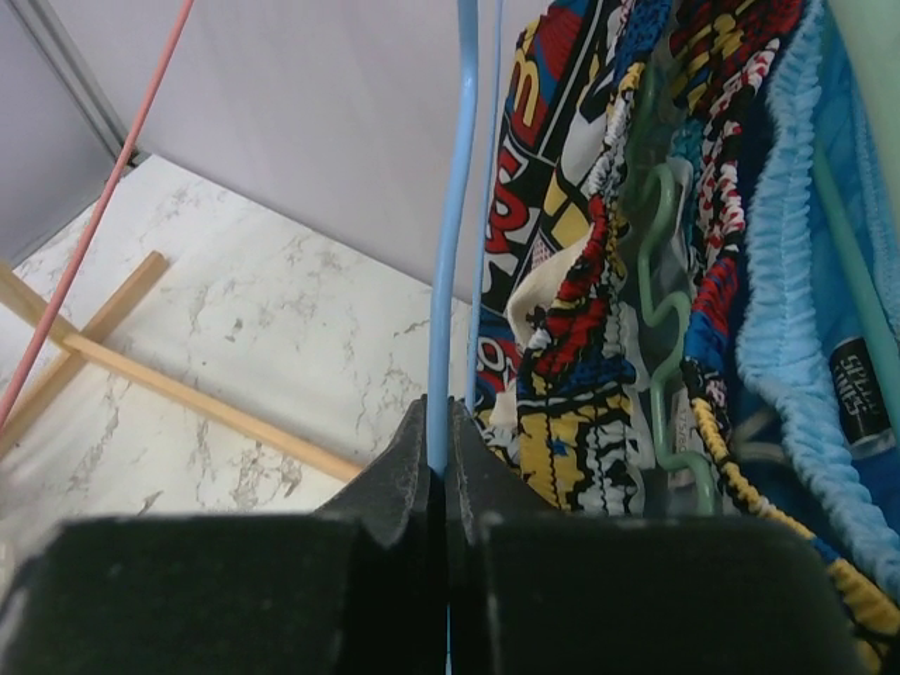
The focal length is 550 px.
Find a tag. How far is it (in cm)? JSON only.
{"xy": [864, 415], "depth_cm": 16.3}
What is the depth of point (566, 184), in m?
0.241
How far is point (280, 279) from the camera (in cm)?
64.8
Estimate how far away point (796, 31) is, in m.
0.154
